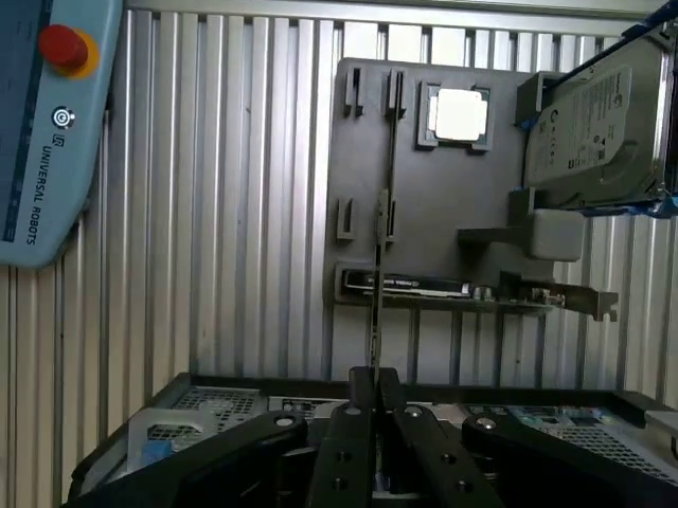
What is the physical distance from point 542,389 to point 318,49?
36.5cm

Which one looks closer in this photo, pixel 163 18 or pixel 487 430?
pixel 487 430

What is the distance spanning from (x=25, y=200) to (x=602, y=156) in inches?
16.67

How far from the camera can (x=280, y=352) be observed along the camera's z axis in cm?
37.6

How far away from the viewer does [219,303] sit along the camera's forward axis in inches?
14.63

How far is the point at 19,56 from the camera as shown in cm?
32.0

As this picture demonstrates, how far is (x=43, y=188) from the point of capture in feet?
1.07

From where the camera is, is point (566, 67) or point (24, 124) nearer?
point (24, 124)

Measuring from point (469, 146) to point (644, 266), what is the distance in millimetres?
204

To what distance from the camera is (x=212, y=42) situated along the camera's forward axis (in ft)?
1.20

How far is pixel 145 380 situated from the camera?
370mm

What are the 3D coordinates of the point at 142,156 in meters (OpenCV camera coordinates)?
(-0.173, -0.091, 0.366)

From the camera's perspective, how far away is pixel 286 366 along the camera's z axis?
1.235ft

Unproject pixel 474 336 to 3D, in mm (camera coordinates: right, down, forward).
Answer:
(126, 71, 384)

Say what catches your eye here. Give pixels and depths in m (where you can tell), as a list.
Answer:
- ram (382, 254)
- processor (459, 114): 0.354 m
- hard drive (593, 123): 0.279 m
- teach pendant (53, 127): 0.322 m

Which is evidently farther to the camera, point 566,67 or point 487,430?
point 566,67

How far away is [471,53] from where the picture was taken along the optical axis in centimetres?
37.7

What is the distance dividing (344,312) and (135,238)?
7.78 inches
